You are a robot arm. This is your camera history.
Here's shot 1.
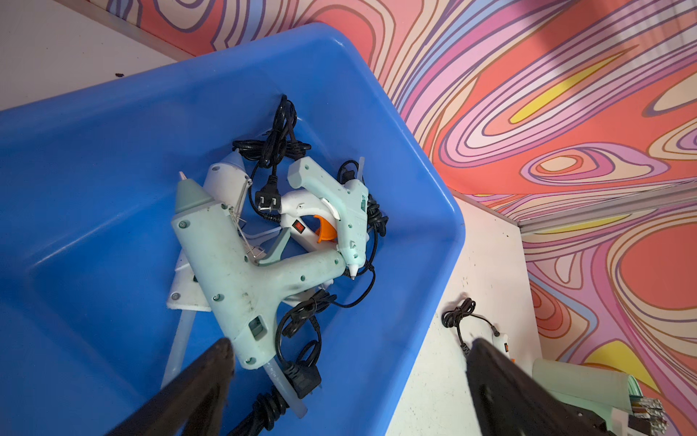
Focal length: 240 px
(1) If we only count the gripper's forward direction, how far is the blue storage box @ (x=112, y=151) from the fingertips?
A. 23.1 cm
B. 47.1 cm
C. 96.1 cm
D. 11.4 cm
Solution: D.
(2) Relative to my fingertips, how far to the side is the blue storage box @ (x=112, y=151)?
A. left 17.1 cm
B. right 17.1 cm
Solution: A.
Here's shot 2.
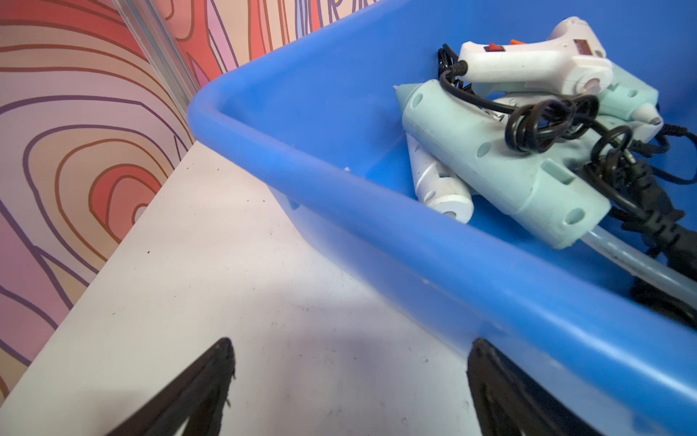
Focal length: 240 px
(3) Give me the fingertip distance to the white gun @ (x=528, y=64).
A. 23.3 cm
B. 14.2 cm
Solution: A.
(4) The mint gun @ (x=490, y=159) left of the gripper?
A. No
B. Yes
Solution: A.
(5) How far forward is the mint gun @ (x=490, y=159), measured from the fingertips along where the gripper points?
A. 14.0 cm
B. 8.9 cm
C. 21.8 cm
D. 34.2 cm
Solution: B.
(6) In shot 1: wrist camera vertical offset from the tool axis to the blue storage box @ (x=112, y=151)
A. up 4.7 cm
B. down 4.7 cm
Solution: A.
